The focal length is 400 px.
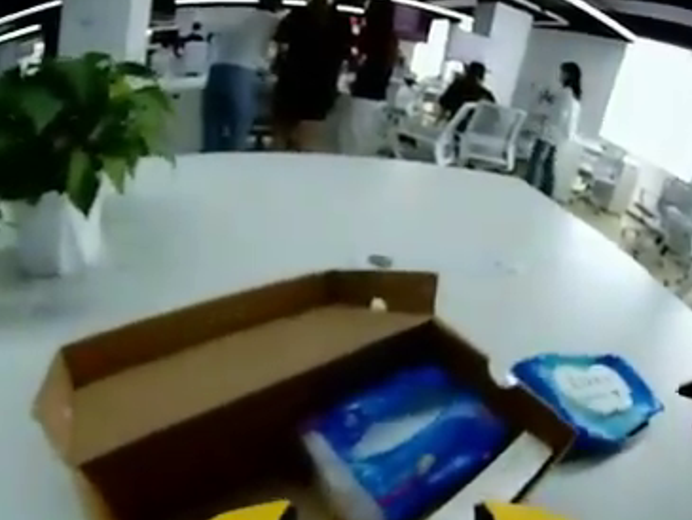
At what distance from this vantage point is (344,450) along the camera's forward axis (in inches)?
9.57

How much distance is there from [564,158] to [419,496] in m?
4.429

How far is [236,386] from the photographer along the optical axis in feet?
0.809

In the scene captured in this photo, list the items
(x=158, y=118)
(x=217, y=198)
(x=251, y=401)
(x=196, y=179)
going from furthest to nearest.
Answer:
(x=196, y=179) → (x=217, y=198) → (x=158, y=118) → (x=251, y=401)

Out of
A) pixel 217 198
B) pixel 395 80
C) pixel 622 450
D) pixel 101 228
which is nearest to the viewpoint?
pixel 622 450

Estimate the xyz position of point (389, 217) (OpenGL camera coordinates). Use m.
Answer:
(0.079, 0.080, -0.741)

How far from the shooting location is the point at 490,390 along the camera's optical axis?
0.284 metres

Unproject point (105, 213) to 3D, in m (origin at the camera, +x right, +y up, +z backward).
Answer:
(-0.444, 0.103, -0.645)

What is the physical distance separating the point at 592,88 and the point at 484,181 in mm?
5187

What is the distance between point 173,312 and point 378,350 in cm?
19.2

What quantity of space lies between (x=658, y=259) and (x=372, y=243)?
3.746m

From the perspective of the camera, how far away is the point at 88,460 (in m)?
0.170

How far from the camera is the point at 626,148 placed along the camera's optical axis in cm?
422.4

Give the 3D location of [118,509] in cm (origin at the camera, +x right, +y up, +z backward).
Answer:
(-15.4, -15.0, -19.2)

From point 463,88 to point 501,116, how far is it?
3.074 ft

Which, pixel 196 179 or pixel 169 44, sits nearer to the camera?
pixel 196 179

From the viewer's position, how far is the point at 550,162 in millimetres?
3687

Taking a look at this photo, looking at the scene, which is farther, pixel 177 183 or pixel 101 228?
pixel 177 183

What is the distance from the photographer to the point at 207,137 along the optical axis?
8.937 feet

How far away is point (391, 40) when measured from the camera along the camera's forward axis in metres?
2.688

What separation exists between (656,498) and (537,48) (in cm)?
697.0

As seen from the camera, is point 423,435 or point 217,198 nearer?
point 423,435

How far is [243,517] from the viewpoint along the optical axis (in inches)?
3.42
